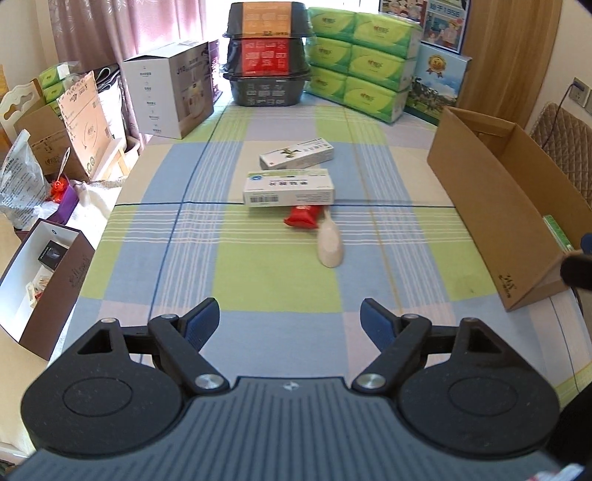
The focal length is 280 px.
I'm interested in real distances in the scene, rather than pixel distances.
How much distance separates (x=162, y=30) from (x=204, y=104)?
3.488 feet

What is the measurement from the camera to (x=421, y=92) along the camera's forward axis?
56.6 cm

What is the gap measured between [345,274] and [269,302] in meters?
0.10

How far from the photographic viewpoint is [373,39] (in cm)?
45.7

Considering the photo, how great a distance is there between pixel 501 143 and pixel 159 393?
26.06 inches

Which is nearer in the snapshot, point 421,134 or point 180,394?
point 180,394

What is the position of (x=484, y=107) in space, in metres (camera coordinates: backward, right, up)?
(-0.692, 0.652, 0.438)

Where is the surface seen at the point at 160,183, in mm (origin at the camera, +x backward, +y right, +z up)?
(-418, -218, 88)

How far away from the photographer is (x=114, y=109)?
1.12 metres

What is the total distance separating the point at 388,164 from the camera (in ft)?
1.55

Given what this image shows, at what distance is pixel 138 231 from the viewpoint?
35.5cm

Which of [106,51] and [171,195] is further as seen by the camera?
[106,51]

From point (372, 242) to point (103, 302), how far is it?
35.7 cm

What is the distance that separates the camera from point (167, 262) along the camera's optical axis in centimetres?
32.4

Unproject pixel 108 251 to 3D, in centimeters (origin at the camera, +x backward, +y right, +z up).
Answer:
(-32.9, -25.9, -2.1)

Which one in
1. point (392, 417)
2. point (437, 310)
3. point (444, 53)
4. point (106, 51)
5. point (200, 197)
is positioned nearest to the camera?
point (392, 417)

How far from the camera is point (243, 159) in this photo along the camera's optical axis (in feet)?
1.52

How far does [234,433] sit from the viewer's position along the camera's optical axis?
0.04 m

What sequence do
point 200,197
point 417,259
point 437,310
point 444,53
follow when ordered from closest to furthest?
point 437,310 < point 417,259 < point 200,197 < point 444,53

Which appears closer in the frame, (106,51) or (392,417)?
(392,417)

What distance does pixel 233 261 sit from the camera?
0.33 metres

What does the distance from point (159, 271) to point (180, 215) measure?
96 millimetres

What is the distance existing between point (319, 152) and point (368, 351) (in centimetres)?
31.7
